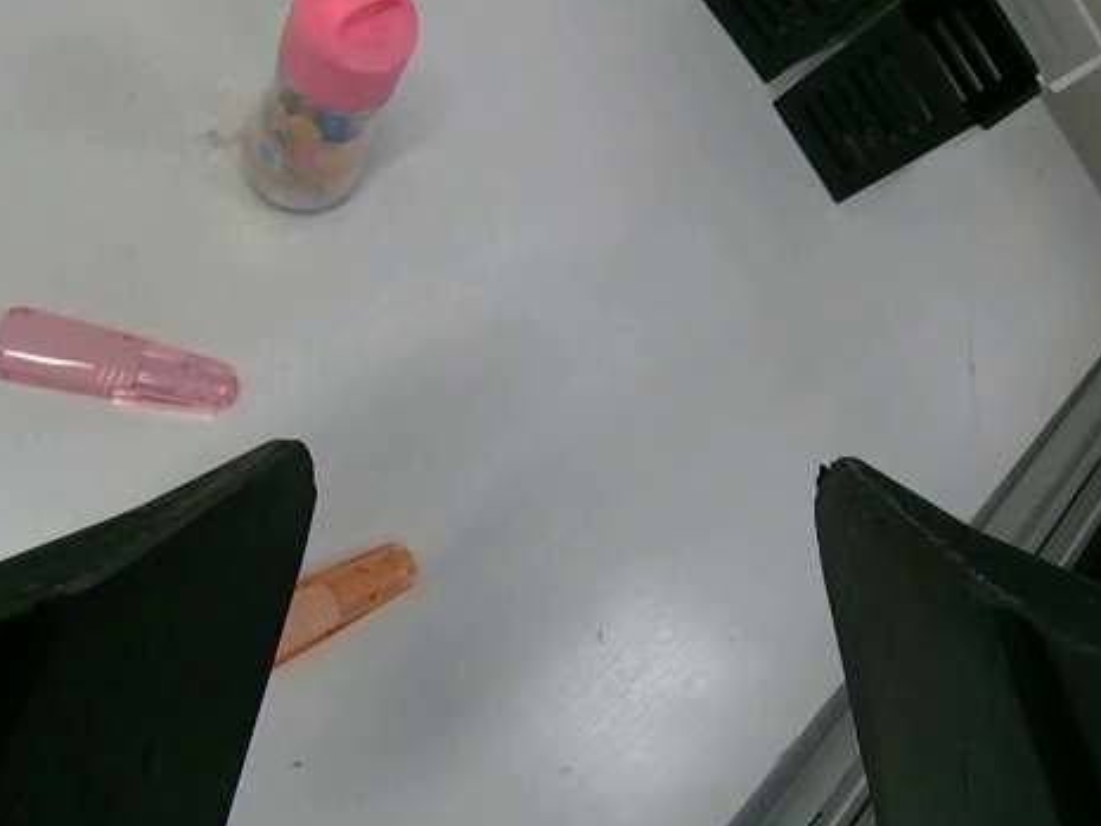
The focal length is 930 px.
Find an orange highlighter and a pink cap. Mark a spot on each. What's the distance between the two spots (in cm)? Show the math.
Orange highlighter: at (337, 595), depth ~ 36.6 cm
Pink cap: at (351, 24), depth ~ 30.1 cm
Offset across the image ~ 20.3 cm
Depth offset = 36.6 - 30.1 = 6.5 cm
Distance = sqrt(offset across the image**2 + depth offset**2) = sqrt(20.3**2 + 6.5**2) = 21.3 cm
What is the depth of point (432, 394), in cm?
41.7
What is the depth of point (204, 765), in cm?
11.3
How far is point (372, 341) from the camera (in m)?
0.411
